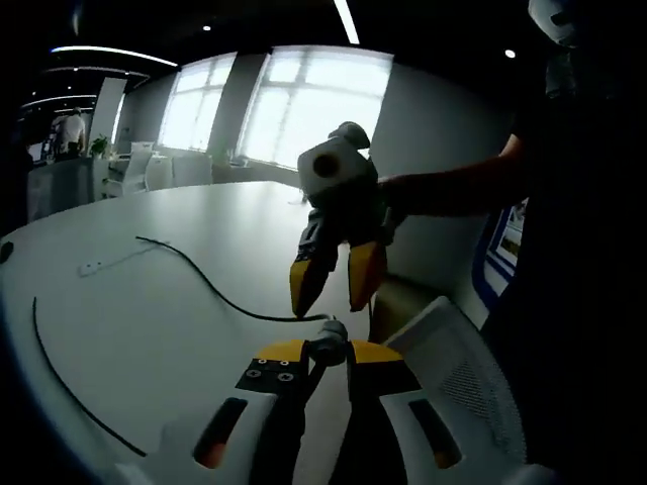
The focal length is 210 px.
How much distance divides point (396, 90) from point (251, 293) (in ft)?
8.436

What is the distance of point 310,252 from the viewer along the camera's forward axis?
0.184 meters

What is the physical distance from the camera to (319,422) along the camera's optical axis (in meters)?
0.207

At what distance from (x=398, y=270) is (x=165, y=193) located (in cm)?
244.0

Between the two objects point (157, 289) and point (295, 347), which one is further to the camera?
point (157, 289)

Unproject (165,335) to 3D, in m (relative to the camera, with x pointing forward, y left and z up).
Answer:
(0.244, 0.257, -0.144)

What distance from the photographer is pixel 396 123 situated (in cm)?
202.2

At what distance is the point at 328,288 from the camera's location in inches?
21.03

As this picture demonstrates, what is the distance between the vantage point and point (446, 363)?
229mm

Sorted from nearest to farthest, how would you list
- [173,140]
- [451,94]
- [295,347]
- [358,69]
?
[295,347], [451,94], [358,69], [173,140]

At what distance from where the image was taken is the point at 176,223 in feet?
2.001

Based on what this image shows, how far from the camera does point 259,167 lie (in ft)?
8.686

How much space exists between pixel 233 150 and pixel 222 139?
0.304 m

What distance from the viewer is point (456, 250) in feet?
7.104

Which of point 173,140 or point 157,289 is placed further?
point 173,140

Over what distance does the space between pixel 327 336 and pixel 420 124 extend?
2512 mm

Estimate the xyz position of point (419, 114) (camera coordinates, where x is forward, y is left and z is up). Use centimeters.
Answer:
(190.5, -102.2, 145.3)

